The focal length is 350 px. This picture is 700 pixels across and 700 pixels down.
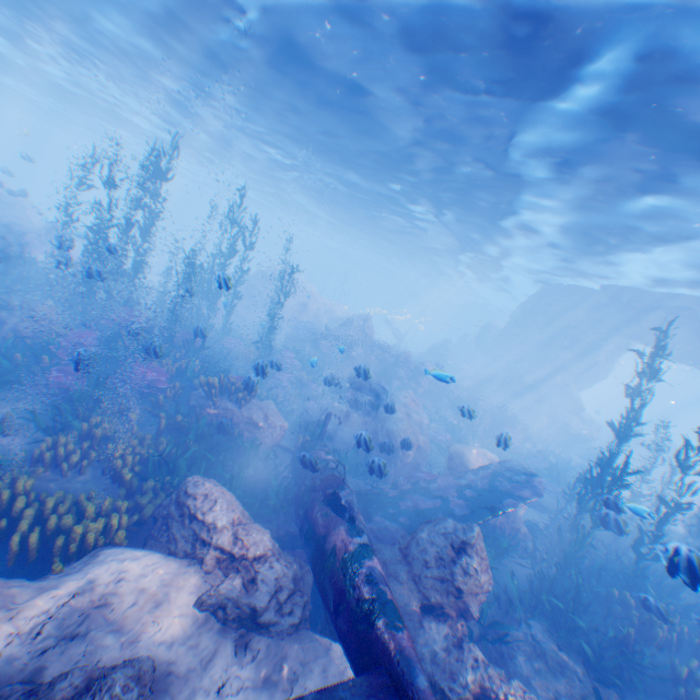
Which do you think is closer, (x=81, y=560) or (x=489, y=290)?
(x=81, y=560)

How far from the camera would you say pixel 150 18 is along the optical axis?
13.6 meters

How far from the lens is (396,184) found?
832 inches

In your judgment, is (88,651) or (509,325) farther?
(509,325)

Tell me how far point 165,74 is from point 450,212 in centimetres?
1751

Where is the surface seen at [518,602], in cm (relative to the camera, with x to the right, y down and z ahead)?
(415, 620, 860)

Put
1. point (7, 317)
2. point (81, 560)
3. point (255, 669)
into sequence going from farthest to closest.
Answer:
point (7, 317) → point (81, 560) → point (255, 669)

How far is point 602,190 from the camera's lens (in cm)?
1339

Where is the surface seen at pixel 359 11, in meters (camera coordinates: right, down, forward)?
(0.25, -9.10, 9.41)

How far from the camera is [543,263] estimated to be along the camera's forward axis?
25.5 m

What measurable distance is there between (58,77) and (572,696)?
139 feet

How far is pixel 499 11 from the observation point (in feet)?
25.9

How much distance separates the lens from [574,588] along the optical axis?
8969 millimetres

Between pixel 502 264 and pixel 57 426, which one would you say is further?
pixel 502 264

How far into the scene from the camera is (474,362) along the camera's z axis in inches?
1389

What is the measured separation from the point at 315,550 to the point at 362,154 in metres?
18.8

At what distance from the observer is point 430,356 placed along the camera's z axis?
36.0 m

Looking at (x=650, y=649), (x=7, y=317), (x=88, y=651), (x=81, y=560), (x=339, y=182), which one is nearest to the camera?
(x=88, y=651)

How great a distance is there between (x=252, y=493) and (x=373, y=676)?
5572 millimetres

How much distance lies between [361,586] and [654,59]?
11.9 m

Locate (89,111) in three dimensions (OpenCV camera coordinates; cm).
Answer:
(-2478, -2270, 3325)

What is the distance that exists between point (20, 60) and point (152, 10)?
22880mm

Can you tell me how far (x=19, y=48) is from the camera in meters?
23.2
